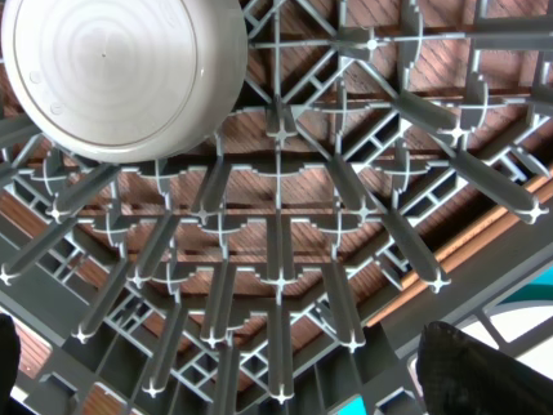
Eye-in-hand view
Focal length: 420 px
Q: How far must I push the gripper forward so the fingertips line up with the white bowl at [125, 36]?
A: 113 mm more.
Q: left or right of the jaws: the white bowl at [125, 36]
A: I'd say left.
